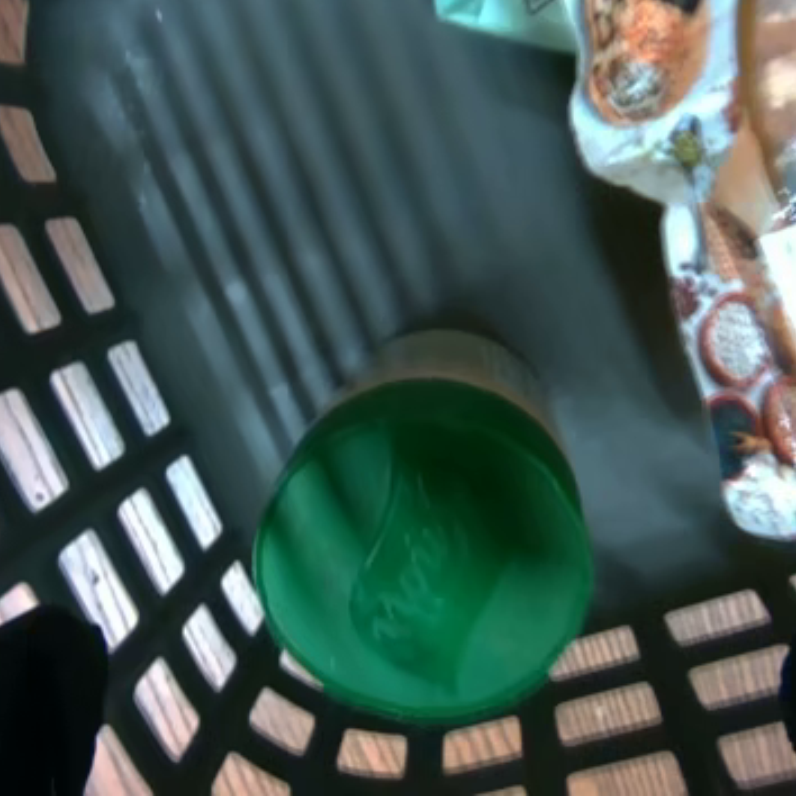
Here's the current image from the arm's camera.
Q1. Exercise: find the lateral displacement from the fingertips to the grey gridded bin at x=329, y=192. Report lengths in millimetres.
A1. 30 mm to the left to line up with the grey gridded bin at x=329, y=192.

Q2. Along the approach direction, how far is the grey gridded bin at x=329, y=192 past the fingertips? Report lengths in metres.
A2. The grey gridded bin at x=329, y=192 is 0.140 m ahead.

